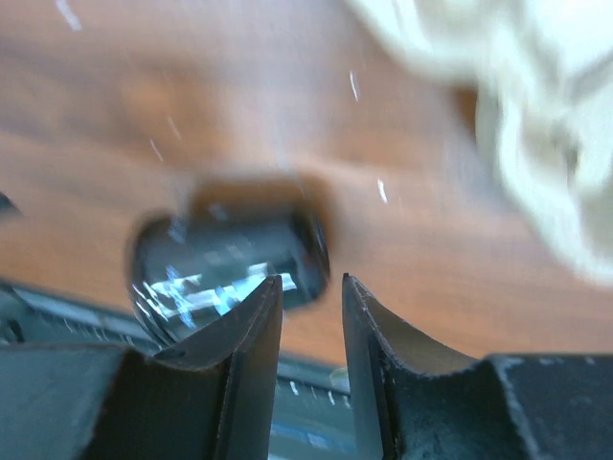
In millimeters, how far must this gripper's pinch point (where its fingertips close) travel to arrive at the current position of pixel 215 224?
83

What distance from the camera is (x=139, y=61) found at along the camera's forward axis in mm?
222

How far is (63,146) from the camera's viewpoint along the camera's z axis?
0.26 m

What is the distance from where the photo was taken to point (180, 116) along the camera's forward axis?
0.23 metres

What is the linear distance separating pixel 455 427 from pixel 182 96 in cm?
23.5

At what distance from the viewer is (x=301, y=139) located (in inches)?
8.94

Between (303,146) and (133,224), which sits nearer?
(303,146)

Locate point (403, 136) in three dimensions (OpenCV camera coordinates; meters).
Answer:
(0.051, -0.057, 0.215)

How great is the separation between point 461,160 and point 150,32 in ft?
0.63

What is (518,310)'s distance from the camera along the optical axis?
0.846 feet

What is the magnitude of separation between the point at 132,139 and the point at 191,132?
0.143 ft

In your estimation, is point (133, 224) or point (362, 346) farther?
point (133, 224)

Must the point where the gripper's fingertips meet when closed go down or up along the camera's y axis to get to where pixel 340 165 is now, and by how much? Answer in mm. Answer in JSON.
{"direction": "up", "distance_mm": 61}

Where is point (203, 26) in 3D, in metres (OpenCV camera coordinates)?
(-0.061, -0.115, 0.206)

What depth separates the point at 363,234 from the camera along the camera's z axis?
251mm

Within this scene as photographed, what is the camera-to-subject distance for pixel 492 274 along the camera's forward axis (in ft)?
0.81

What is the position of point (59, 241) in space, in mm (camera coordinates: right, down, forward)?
(-209, 4, 307)

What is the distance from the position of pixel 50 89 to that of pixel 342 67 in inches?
7.50

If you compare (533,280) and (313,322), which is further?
(313,322)

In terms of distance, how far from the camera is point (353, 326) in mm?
106

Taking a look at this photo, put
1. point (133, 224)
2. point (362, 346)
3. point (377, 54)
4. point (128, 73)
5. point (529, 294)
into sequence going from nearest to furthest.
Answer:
1. point (362, 346)
2. point (377, 54)
3. point (128, 73)
4. point (529, 294)
5. point (133, 224)

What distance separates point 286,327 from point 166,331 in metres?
0.11

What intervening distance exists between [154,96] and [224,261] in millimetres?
116

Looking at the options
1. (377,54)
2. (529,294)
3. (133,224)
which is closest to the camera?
(377,54)

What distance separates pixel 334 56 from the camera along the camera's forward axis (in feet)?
0.66

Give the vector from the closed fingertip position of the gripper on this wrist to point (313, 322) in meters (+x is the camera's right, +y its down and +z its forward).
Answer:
(0.001, 0.050, 0.149)

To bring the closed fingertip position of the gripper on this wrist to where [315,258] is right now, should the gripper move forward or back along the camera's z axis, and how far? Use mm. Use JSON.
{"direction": "forward", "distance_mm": 58}
